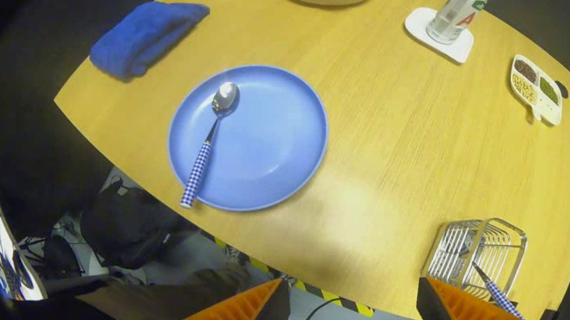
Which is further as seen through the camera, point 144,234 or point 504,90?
point 144,234

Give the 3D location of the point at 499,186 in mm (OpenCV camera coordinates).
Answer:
(318, 41, 302)

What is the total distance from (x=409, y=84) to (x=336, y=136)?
6.18 inches

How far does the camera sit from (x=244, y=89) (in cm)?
36.2

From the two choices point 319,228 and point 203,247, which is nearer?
point 319,228

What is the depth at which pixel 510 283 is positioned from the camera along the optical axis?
18.1 centimetres

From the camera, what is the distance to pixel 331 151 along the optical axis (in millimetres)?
336

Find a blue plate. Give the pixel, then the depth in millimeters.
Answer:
[263,147], 338 millimeters

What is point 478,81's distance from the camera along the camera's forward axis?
14.24 inches

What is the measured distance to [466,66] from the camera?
373 mm

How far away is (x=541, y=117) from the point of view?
33.1 centimetres

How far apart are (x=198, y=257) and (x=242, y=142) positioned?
2.761 feet

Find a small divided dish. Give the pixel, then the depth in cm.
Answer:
(537, 90), 33.0 cm

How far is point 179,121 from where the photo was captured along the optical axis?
0.337 m

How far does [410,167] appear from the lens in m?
0.323

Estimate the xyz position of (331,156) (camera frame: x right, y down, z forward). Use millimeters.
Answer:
(58, -5, 334)

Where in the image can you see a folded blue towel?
(146, 37)

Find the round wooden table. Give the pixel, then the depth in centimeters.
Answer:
[401,147], 33.2 centimeters

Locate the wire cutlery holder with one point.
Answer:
(478, 253)

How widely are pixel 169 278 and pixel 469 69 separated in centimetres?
125.2

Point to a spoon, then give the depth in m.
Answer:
[209,142], 0.327 m

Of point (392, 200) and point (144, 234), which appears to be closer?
point (392, 200)

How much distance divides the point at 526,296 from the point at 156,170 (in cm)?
61.7
